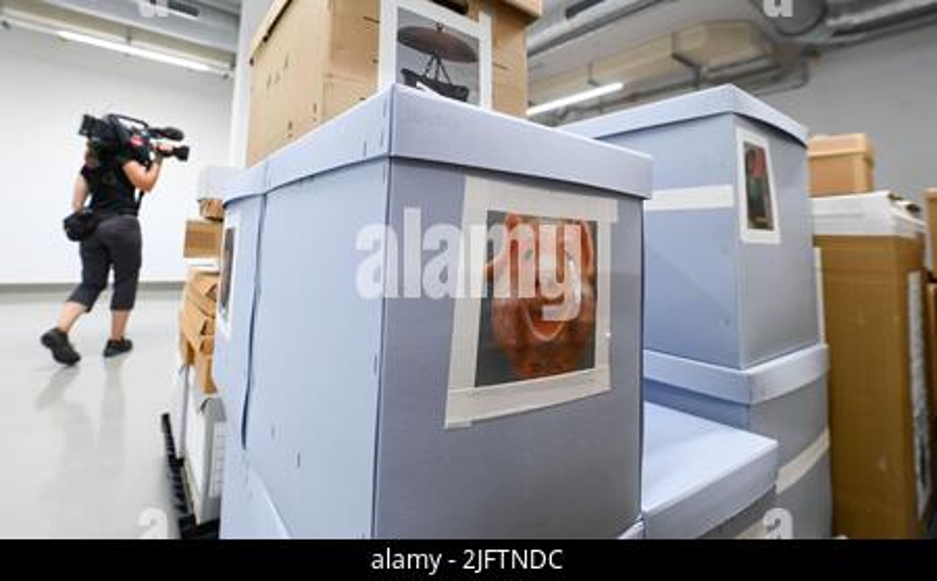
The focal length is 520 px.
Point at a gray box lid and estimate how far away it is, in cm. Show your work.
Position in the image: (457, 144)
Edges: (269, 157), (648, 157)
Apparent size = 648 − 269 = 379 px
Actual size ≈ 41.5 cm
Depth = focal length × actual size ÷ apparent size = 520 × 41.5 ÷ 379 = 56.9 cm
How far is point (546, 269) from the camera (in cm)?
62.2
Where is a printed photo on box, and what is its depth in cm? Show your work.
Position in the image: (529, 302)
Edges: (509, 415), (548, 192)
Apparent size = √((548 − 509)² + (415 − 192)²) = 226 px
Actual size ≈ 26.6 cm
Depth = focal length × actual size ÷ apparent size = 520 × 26.6 ÷ 226 = 61.2 cm
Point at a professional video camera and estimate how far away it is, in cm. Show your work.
Position in the image: (132, 136)
Edges: (82, 128), (188, 148)
Apparent size = √((188 − 82)² + (148 − 128)²) = 108 px
Actual size ≈ 56.4 cm
Depth = focal length × actual size ÷ apparent size = 520 × 56.4 ÷ 108 = 271.6 cm
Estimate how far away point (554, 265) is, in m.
0.630
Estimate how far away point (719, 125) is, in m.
1.087
